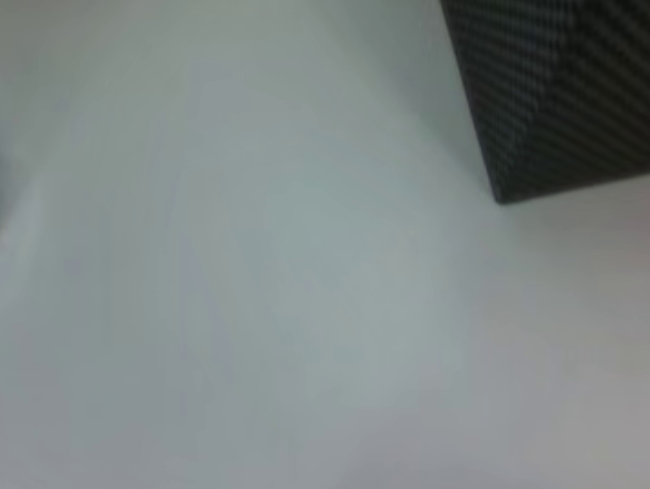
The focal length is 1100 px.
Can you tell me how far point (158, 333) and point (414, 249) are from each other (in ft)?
0.168

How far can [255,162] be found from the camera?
0.217m

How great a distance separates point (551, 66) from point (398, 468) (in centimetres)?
8.6

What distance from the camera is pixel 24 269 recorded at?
214mm

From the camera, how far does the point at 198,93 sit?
0.221m

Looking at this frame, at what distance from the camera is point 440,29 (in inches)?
8.71

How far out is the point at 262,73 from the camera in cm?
22.1

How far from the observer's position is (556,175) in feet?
0.648

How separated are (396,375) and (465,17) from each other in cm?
6.7

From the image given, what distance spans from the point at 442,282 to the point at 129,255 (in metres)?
0.060

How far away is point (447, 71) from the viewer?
0.219 metres

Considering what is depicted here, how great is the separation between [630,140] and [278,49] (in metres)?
0.075

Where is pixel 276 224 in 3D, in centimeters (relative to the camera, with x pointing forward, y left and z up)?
(21.3, 0.9, 0.4)

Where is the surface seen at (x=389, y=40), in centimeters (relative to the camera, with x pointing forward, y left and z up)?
(22.1, -1.3, 4.1)

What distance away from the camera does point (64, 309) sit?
8.32 inches

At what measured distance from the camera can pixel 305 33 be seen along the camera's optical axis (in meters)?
0.223

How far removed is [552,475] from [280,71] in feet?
0.307

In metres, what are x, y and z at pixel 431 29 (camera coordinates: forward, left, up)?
(0.221, -0.022, 0.043)
